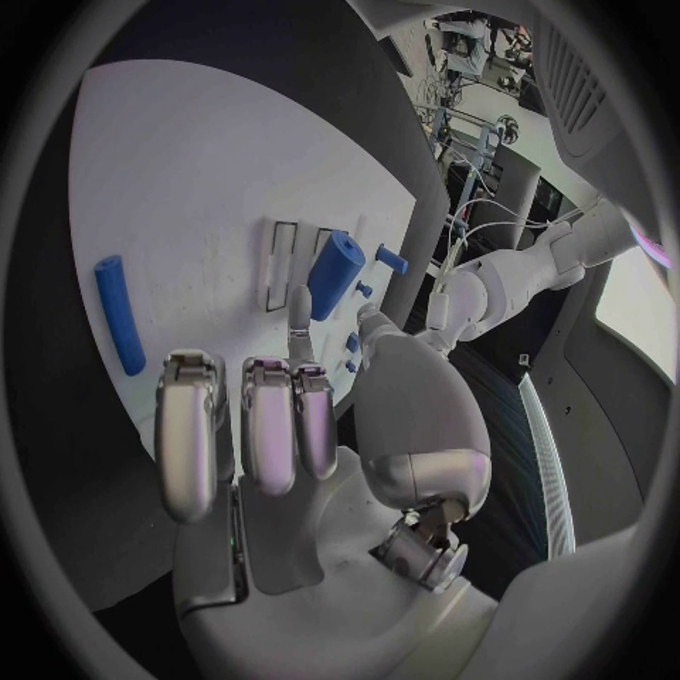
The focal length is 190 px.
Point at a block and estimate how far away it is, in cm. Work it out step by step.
Pixel: (333, 274)
Edge pixels: (314, 266), (347, 285)
Apparent size = sqrt((347 - 314)**2 + (285 - 266)**2) = 38 px
True size ~ 3.0 cm
Depth = focal length * true size / apparent size = 190 * 3.0 / 38 = 15.0 cm
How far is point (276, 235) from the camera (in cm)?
11.7
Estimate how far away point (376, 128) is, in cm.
14.9
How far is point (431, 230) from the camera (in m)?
0.463
